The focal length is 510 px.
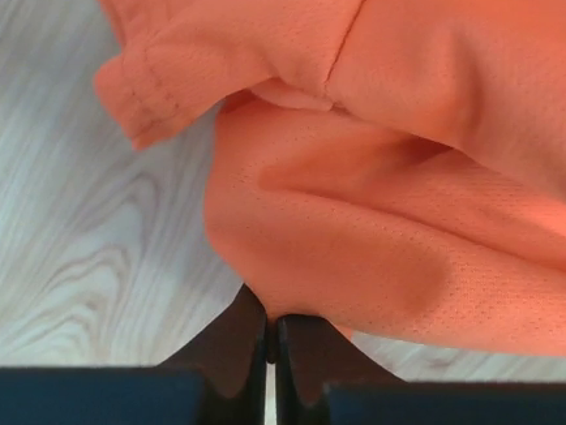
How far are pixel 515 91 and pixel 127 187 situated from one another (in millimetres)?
119

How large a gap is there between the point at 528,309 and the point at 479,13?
0.06 metres

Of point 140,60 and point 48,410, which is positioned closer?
point 48,410

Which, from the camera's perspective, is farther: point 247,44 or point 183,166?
point 183,166

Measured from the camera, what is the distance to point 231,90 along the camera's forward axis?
0.342ft

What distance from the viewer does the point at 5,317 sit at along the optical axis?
185 millimetres

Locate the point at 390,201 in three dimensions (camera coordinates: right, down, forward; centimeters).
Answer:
(2.4, -0.2, 11.2)

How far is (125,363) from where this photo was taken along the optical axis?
192 mm

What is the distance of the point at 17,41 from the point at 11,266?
0.254 ft

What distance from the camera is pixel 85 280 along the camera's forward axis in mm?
178

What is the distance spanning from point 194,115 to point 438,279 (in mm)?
62

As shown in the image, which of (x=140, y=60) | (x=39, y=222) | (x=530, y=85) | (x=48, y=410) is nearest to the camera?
(x=48, y=410)

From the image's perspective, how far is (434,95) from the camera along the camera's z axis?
8.9cm

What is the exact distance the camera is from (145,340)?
0.616ft

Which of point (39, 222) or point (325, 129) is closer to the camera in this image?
point (325, 129)

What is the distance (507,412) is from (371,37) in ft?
0.25

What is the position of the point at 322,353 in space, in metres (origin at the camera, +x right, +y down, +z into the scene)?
(0.007, 0.024, 0.086)

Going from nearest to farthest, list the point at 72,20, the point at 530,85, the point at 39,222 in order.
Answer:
the point at 530,85 → the point at 72,20 → the point at 39,222

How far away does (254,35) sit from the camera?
95 millimetres

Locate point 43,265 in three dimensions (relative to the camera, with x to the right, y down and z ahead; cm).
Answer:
(-8.3, 1.8, 17.5)

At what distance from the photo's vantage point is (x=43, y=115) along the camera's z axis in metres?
0.15

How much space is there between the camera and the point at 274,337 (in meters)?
0.10
